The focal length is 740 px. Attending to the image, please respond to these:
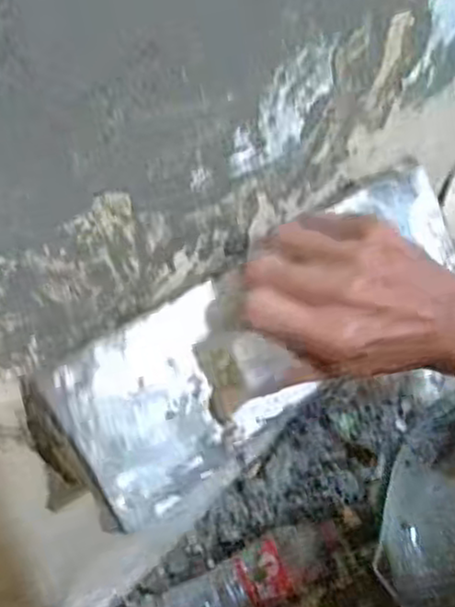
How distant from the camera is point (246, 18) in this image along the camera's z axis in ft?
1.262

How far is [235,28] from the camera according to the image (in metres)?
0.380

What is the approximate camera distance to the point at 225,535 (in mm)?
786

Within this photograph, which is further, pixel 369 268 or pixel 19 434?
pixel 19 434

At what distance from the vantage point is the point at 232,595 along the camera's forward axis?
706 mm

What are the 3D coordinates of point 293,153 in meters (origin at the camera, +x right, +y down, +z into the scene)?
(0.044, -0.097, 0.487)

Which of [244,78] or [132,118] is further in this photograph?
[244,78]

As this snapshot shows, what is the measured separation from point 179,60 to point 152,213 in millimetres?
87

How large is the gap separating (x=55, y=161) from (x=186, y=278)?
151 millimetres

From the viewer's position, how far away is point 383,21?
1.556 ft

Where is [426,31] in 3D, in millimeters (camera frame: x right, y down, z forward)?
(140, -190, 523)

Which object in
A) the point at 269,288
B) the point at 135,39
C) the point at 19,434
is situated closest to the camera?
the point at 135,39

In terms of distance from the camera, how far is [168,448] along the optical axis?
42.4cm

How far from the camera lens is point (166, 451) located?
16.66 inches

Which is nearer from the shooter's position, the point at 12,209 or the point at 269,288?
the point at 12,209

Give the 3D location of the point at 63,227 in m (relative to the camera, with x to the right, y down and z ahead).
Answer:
(-0.080, -0.037, 0.377)

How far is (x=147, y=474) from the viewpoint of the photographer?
1.366 feet

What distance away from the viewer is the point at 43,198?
35.7cm

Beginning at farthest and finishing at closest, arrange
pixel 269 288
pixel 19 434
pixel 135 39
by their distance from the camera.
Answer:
pixel 19 434
pixel 269 288
pixel 135 39

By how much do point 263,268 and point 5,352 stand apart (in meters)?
0.143

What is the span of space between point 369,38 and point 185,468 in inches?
11.39

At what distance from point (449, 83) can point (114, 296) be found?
1.133 ft

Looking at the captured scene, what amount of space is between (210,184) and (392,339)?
5.51 inches
